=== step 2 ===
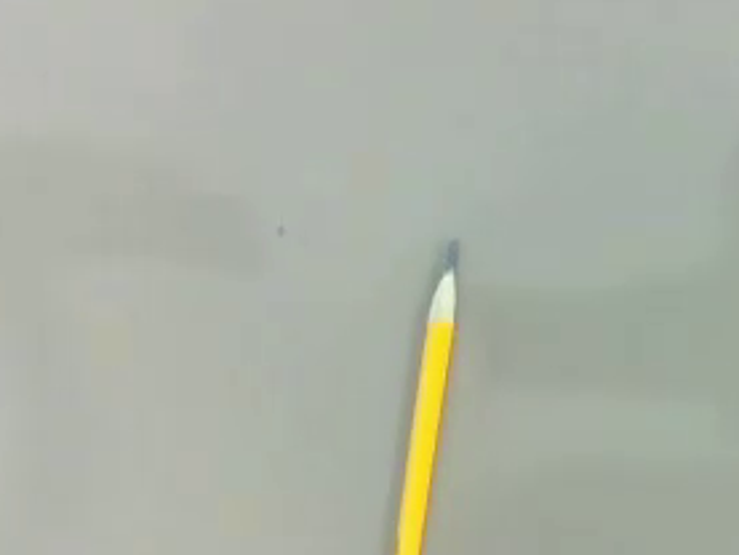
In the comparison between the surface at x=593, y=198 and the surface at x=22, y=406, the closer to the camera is the surface at x=593, y=198.
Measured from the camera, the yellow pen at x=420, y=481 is thirty centimetres away.
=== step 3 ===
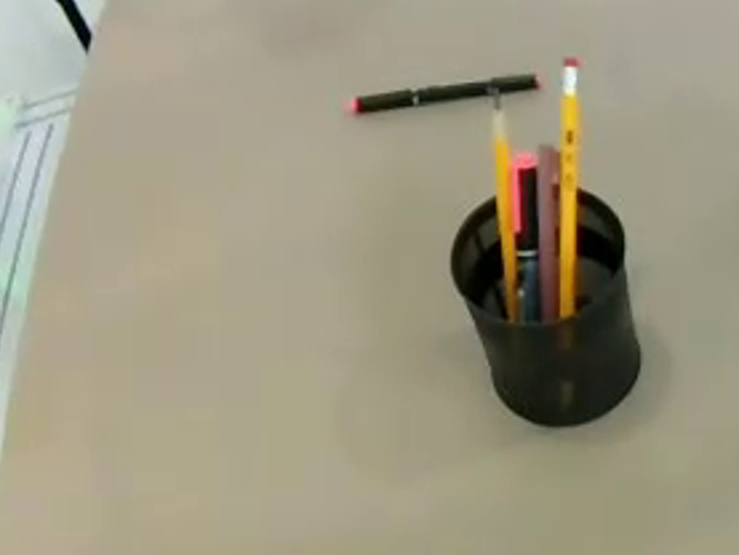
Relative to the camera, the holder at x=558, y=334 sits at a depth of forty-three centimetres.
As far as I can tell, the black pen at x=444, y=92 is sixty-six centimetres from the camera.
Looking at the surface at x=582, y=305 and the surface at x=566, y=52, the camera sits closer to the surface at x=582, y=305.
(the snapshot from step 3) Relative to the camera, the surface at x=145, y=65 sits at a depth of eighty centimetres.
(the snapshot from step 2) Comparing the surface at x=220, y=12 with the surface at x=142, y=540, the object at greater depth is the surface at x=142, y=540.
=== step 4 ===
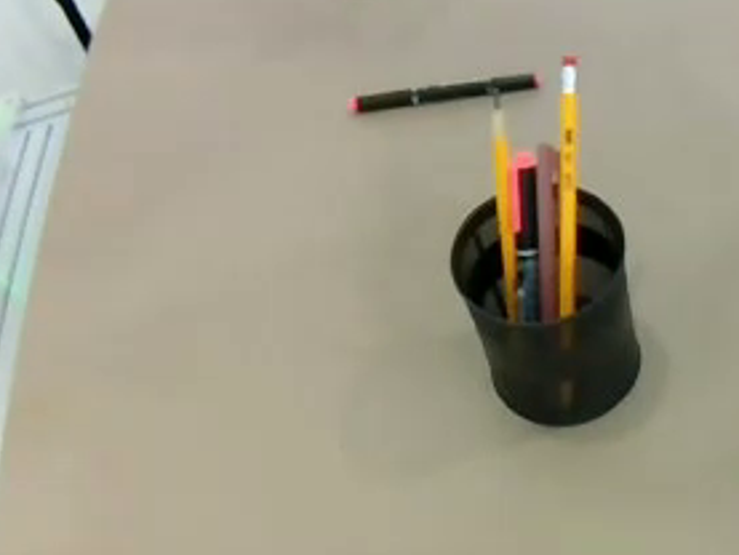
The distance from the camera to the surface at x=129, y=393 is fifty-nine centimetres.
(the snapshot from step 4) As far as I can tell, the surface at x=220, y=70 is seventy-six centimetres from the camera.
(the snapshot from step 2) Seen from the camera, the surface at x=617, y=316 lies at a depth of twenty-eight centimetres.
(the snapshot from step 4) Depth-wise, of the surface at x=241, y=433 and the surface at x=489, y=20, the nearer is the surface at x=241, y=433.
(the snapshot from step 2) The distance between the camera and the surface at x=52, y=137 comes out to thirty centimetres.
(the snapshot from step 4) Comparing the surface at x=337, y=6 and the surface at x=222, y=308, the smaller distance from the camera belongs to the surface at x=222, y=308.
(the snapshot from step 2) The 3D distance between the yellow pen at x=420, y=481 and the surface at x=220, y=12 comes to fifteen centimetres.
